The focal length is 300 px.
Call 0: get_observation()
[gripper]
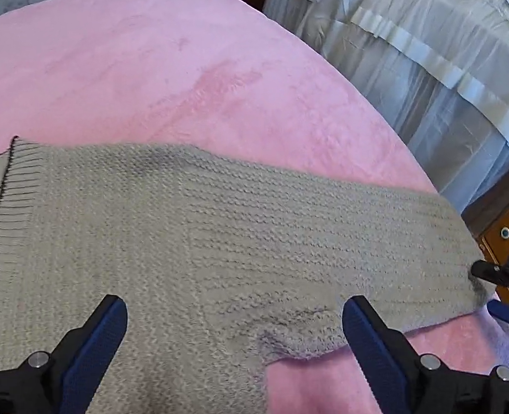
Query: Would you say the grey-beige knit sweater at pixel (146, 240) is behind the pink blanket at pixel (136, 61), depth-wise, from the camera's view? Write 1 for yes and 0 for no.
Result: 0
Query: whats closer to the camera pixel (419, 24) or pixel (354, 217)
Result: Pixel (354, 217).
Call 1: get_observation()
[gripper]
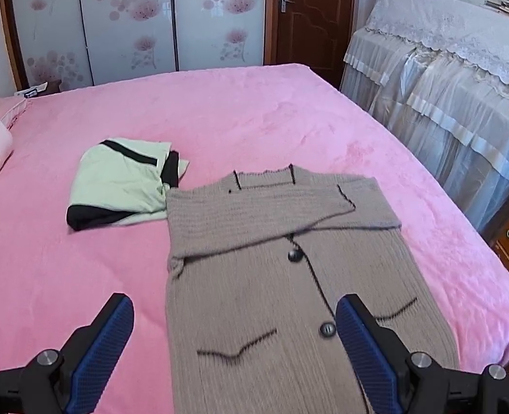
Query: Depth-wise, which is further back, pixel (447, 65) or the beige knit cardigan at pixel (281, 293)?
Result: Pixel (447, 65).
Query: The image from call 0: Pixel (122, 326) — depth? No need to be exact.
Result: About 10 cm.
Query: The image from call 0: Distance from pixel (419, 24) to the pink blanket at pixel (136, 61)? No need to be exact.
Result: About 78 cm.
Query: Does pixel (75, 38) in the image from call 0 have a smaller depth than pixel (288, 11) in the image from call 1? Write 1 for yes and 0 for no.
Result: 1
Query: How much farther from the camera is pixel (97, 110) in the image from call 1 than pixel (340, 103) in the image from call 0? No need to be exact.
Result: 77 cm.
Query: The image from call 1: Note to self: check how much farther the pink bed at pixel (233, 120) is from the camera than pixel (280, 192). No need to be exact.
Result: About 34 cm.
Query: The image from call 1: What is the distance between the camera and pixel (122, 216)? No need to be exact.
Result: About 62 cm.
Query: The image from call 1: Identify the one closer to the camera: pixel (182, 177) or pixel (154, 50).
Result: Pixel (182, 177).
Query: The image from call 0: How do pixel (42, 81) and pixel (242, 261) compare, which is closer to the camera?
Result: Pixel (242, 261).
